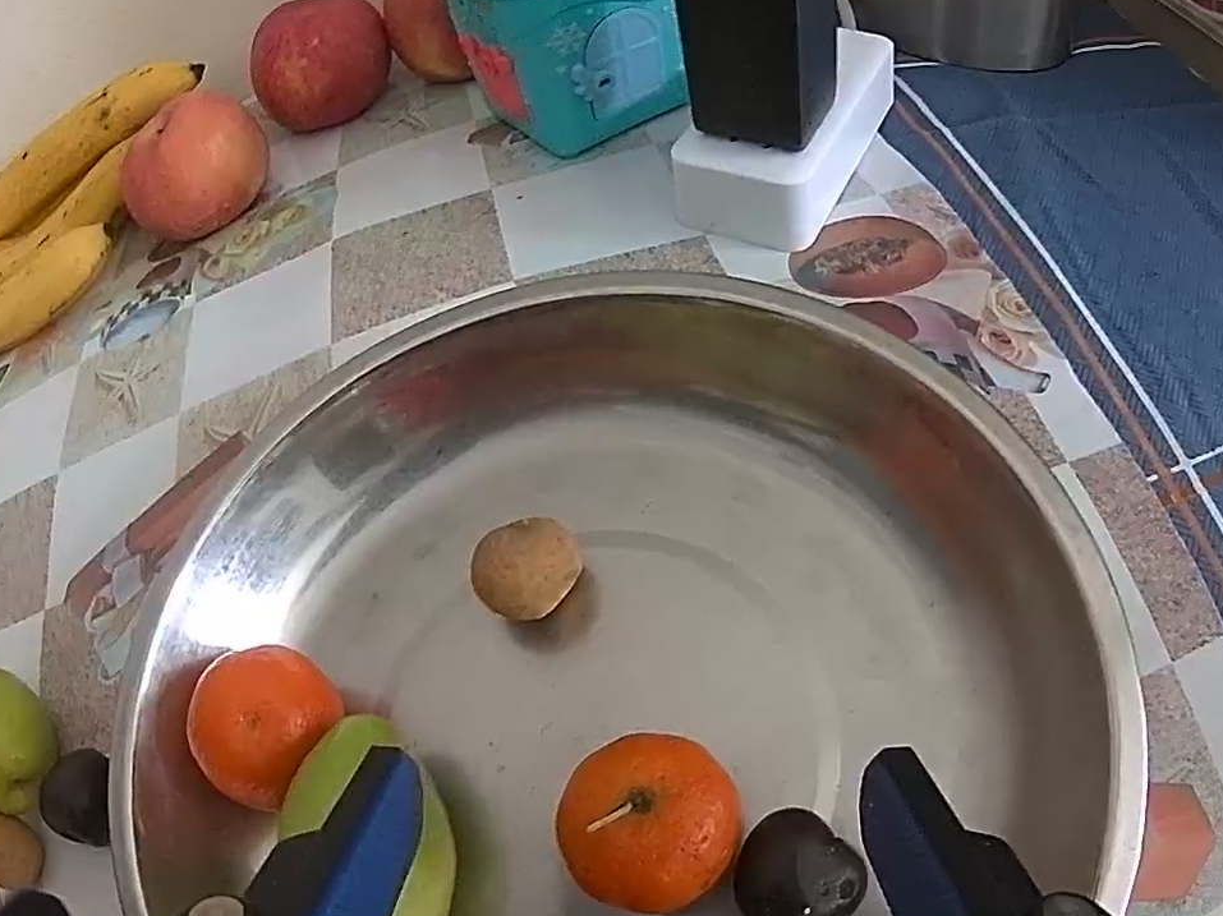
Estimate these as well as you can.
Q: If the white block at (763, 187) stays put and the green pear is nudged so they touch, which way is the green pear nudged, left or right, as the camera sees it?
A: right
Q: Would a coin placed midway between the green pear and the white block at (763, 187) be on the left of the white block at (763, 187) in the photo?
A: yes
